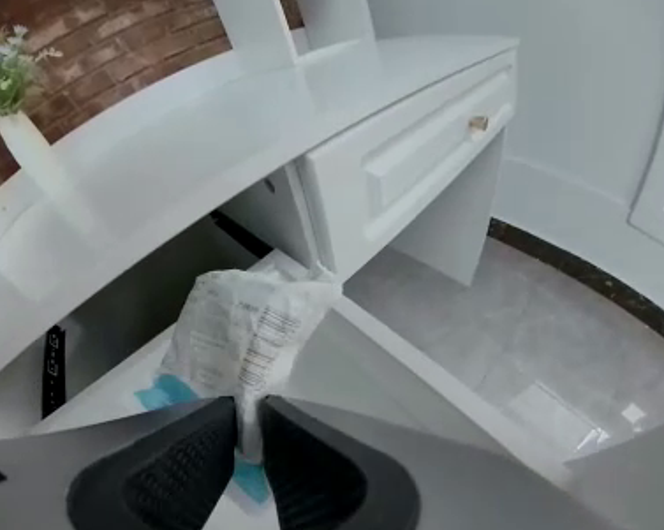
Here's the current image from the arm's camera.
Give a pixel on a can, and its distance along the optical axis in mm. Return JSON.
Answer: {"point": null, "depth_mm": null}
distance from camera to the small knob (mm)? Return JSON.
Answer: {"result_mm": 354}
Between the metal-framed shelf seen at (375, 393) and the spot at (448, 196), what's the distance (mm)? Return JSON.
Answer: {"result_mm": null}
